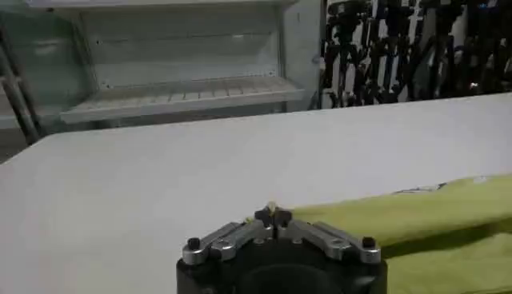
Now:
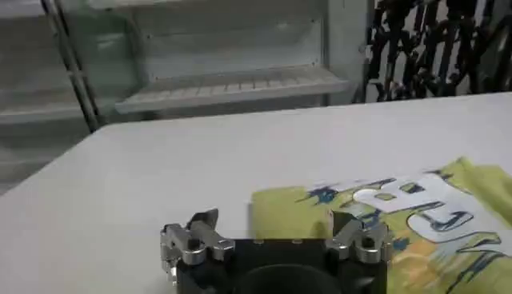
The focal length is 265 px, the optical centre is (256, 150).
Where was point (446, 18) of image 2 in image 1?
[386, 35]
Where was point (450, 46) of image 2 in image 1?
[390, 60]
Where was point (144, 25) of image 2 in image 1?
[92, 29]
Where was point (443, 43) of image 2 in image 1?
[385, 57]
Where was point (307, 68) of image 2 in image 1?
[265, 77]
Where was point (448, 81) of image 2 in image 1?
[391, 91]
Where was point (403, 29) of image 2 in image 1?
[351, 43]
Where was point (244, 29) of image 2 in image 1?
[201, 37]
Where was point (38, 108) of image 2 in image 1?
out of view
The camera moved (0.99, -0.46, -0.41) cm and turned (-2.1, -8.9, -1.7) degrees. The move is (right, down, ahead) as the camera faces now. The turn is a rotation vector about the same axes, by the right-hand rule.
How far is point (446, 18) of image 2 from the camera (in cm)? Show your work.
Same point in image 1: (386, 35)
Lens distortion: small
Without the rotation = (386, 35) rotated by (2.1, 8.9, 1.7) degrees = (449, 16)
Parallax in x = 449 − 446 = 3 px, too small to triangulate
Depth ≈ 115.2 cm
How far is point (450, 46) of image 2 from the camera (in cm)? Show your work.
Same point in image 1: (390, 60)
Lens distortion: small
Without the rotation = (390, 60) rotated by (2.1, 8.9, 1.7) degrees = (452, 44)
Parallax in x = 452 − 450 = 2 px, too small to triangulate
Depth ≈ 114.2 cm
